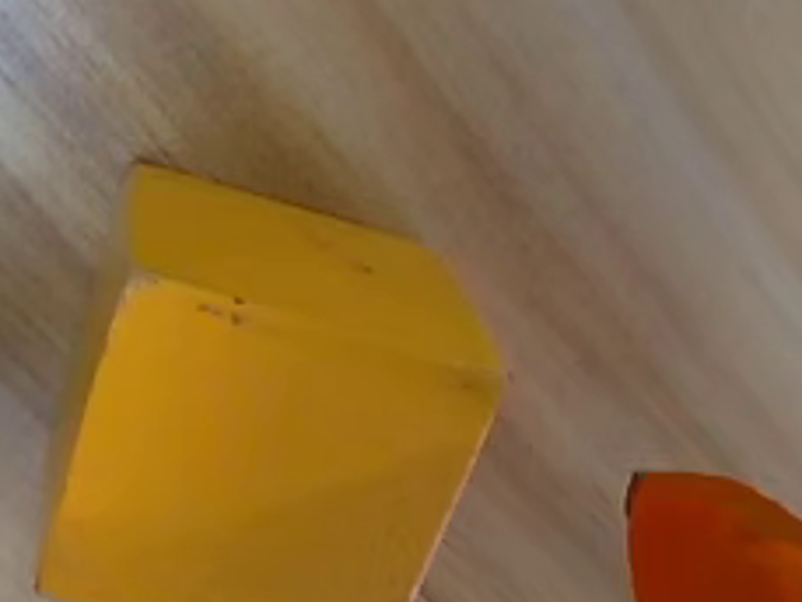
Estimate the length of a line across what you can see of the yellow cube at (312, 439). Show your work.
Physical span ≈ 4.1 cm
Edge pixels: (77, 374), (465, 482)
Span in the image = √((465 - 77)² + (482 - 374)²) = 403 px
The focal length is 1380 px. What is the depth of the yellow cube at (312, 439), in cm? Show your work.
Depth = focal length · physical span / span in the image = 1380 · 4.1 / 403 = 14.0 cm
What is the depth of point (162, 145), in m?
0.166
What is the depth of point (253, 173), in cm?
16.7
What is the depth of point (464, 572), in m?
0.194
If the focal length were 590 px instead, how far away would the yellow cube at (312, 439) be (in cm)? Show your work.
Depth = focal length · physical span / span in the image = 590 · 4.1 / 403 = 6.0 cm
